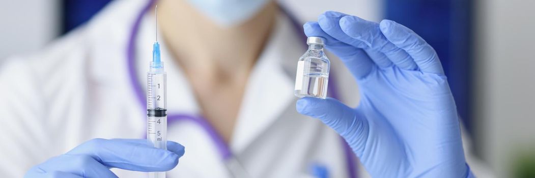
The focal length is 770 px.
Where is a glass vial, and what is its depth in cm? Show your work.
Position in the image: (313, 70)
Opposite edges: (310, 96), (316, 36)
Size in pixels = √((316 − 310)² + (96 − 36)²) = 60 px
Actual size ≈ 4.3 cm
Distance from the camera = focal length × actual size / size in pixels = 770 × 4.3 / 60 = 55.2 cm
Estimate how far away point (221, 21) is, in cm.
76.4
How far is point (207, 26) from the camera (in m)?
0.790
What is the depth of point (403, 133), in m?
0.611
